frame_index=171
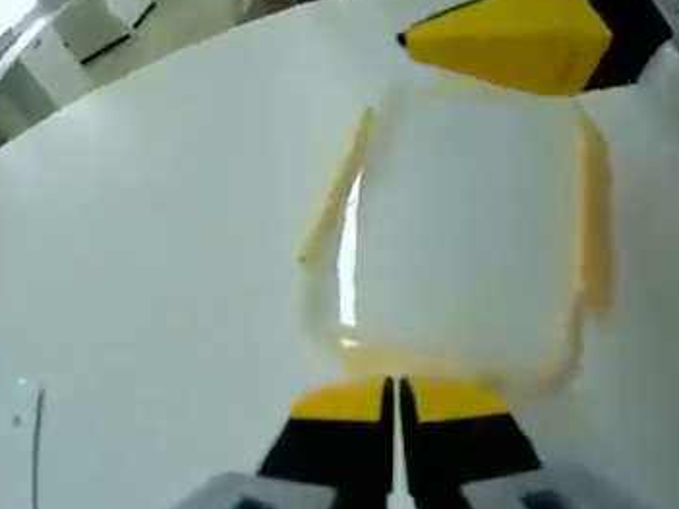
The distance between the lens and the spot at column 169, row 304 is 25 centimetres.
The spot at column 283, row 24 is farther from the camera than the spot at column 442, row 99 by 14 centimetres.
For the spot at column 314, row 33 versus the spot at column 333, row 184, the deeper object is the spot at column 314, row 33.
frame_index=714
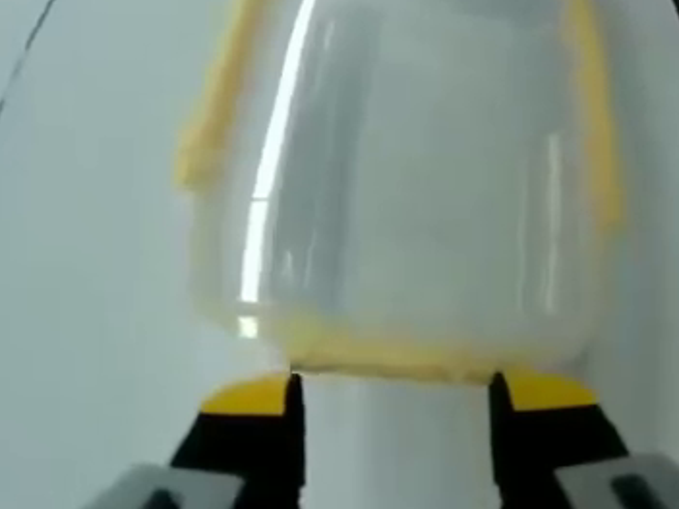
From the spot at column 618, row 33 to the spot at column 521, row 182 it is 14 centimetres.
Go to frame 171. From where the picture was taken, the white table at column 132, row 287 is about 27 centimetres away.
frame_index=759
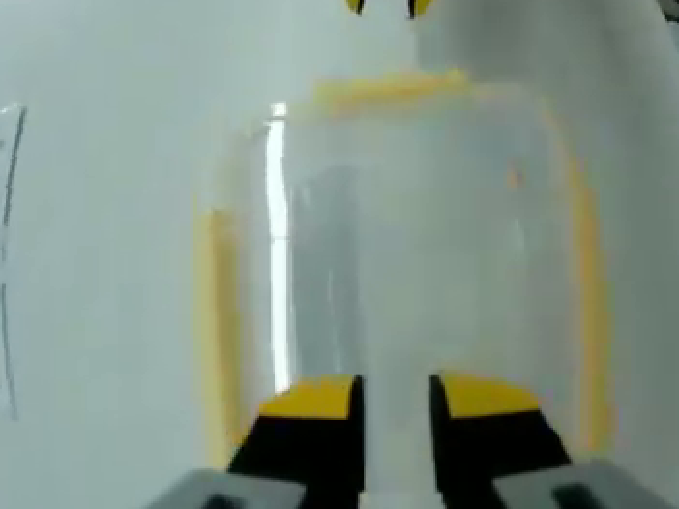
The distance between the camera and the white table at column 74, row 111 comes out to 28 centimetres.
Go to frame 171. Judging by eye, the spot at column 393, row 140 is 26 centimetres from the camera.
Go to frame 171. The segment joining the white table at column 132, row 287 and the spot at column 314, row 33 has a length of 29 centimetres.
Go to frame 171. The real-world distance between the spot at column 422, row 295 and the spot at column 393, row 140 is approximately 11 centimetres.
